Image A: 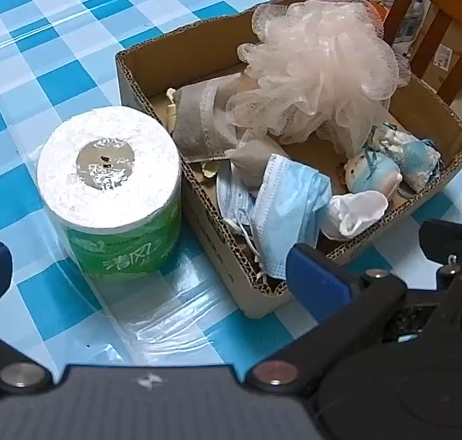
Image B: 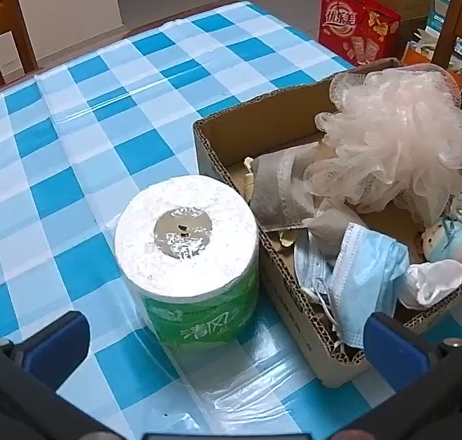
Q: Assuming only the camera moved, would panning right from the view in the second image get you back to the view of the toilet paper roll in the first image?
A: yes
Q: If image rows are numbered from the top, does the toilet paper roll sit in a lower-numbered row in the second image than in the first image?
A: no
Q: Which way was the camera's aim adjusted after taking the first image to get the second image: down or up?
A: up
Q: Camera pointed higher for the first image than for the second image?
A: no
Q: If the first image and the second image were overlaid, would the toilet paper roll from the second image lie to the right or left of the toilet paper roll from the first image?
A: right
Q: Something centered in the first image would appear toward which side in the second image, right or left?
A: right
